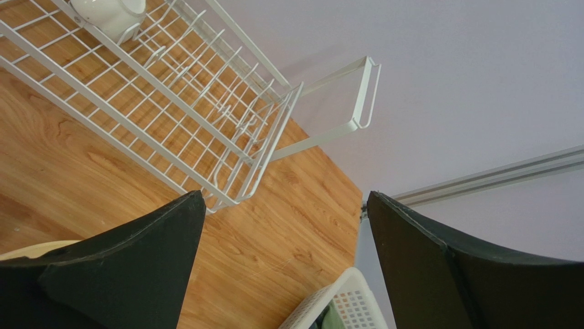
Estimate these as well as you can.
Operator: What is the forward (approach-axis) distance from the jaw tips to the glossy white bowl at x=114, y=15? Spell it out.
Robot: Two hundred sixty-five millimetres
Operator: You're trying to reach the glossy white bowl at x=114, y=15. Move left or right?
Robot: Left
